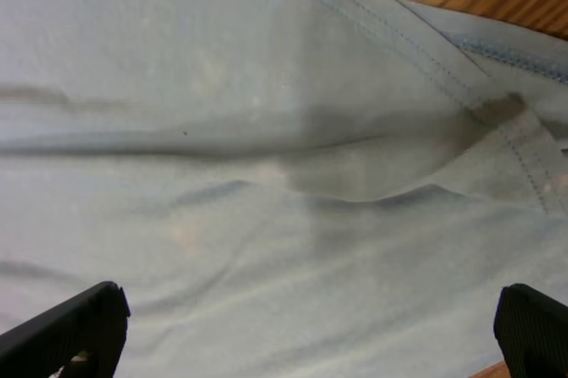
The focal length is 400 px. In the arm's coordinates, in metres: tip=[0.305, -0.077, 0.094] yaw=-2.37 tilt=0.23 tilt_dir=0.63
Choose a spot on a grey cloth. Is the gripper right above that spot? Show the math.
Grey cloth: pixel (254, 140)
Going straight down, the gripper lands at: (360, 153)
Error right in the image ≈ -0.054 m
Error up in the image ≈ 0.001 m
Image right, in the arm's axes = (cos(yaw), sin(yaw)) = (cos(-2.37), sin(-2.37)) = (-0.717, -0.697)
Image up, in the arm's axes = (-sin(yaw), cos(yaw)) = (0.697, -0.717)
Move = error right × image right + error up × image up = -0.054 × (-0.717, -0.697) + 0.001 × (0.697, -0.717) = (0.039, 0.037) m
Goal = tip + move = (0.305, -0.077) + (0.039, 0.037) = (0.344, -0.040) m
Length of the move = √(0.039² + 0.037²) = 0.054 m
Lined up (within 0.02 m)? 0.054 ≥ 0.02, so no
